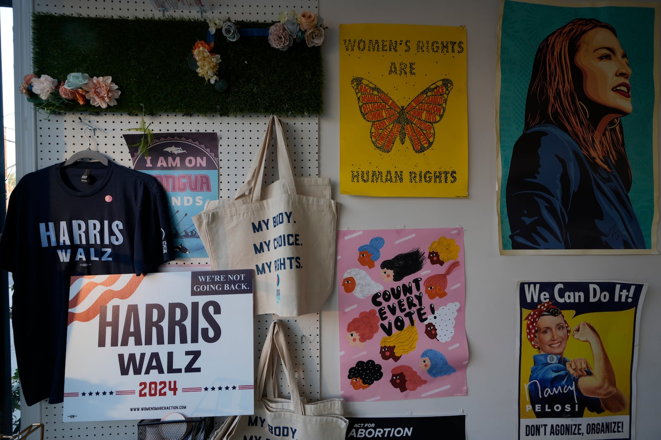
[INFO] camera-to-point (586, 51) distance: 1.51 m.
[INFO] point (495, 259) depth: 1.51 m.
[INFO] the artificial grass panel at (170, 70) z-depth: 1.38 m.
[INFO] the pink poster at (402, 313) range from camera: 1.46 m.
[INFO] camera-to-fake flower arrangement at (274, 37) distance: 1.34 m.
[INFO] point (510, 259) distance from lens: 1.51 m.
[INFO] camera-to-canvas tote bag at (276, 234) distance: 1.37 m.
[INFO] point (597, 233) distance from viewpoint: 1.53 m.
